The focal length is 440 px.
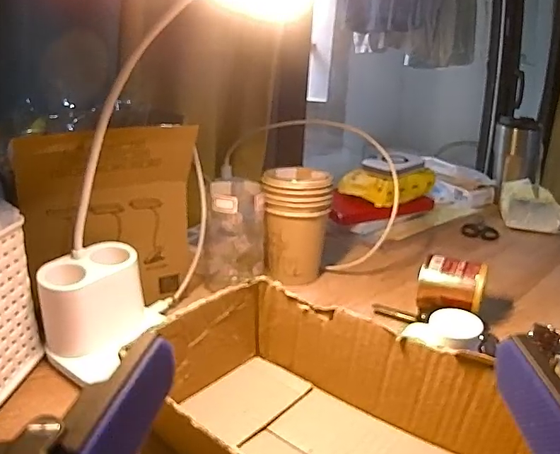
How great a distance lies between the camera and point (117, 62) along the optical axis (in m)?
0.414

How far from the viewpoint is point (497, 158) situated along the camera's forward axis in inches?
28.31

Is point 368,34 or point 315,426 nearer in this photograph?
point 315,426

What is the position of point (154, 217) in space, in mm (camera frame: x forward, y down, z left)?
(385, -9, 115)

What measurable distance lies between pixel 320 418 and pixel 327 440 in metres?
0.021

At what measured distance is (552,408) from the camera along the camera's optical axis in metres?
0.073

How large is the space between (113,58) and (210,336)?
1.001 feet

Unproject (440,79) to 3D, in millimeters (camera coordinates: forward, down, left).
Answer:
(2323, -876, -930)

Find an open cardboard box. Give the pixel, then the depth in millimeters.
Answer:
[368,444], 245 millimeters

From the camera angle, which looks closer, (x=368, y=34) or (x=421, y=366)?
(x=421, y=366)

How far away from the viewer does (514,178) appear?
69.8 centimetres

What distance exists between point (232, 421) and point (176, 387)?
0.144 feet

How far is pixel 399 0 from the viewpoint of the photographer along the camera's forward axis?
4.981 feet

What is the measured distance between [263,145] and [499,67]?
94.0 cm

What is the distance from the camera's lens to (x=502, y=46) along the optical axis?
3.590ft

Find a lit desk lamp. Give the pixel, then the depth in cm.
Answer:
(89,303), 29.7 cm

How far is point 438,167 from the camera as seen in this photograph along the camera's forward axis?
2.441 feet

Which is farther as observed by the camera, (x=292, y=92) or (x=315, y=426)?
(x=292, y=92)

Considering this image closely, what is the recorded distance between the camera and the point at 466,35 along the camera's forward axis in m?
1.627
